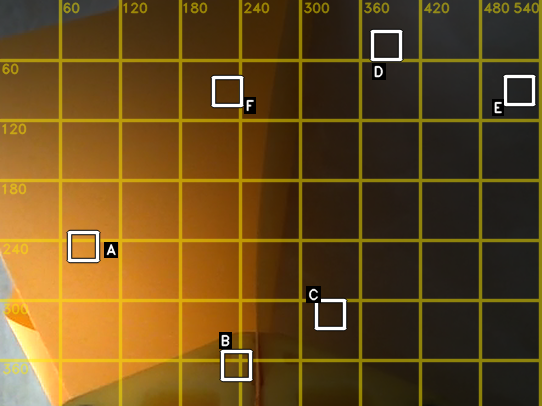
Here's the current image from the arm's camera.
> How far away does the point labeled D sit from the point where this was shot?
8.9 cm
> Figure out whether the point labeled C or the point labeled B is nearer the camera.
the point labeled B
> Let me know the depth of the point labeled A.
10.8 cm
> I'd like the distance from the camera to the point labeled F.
9.2 cm
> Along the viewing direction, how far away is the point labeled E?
7.3 cm
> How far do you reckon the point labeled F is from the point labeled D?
3.2 cm
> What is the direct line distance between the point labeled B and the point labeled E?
6.1 cm
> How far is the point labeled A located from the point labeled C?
5.7 cm
